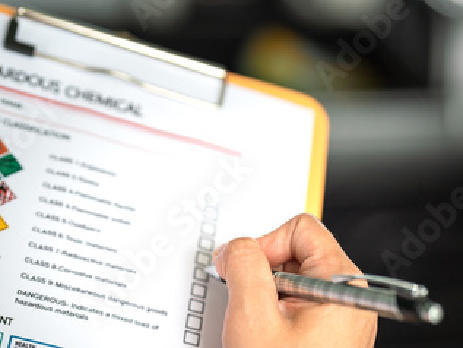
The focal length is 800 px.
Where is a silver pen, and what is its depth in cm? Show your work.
Location: (361, 297)
Opposite edges: (206, 268), (443, 309)
Span in the image = sqrt((443 - 206)**2 + (309 - 268)**2) = 241 px
Real span ~ 10.5 cm
Distance from the camera = focal length * real span / span in the image = 800 * 10.5 / 241 = 34.9 cm
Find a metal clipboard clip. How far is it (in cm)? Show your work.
Location: (130, 46)
Opposite edges: (10, 25), (224, 89)
Span in the image = sqrt((224 - 10)**2 + (89 - 25)**2) = 223 px
Real span ~ 12.6 cm
Distance from the camera = focal length * real span / span in the image = 800 * 12.6 / 223 = 45.2 cm
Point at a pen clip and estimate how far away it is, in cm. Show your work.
Location: (389, 284)
Opposite edges: (333, 275), (428, 293)
Span in the image = sqrt((428 - 333)**2 + (293 - 275)**2) = 97 px
Real span ~ 4.3 cm
Distance from the camera = focal length * real span / span in the image = 800 * 4.3 / 97 = 35.5 cm
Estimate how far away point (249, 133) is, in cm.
45.0
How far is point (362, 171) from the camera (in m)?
0.62
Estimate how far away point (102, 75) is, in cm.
44.1
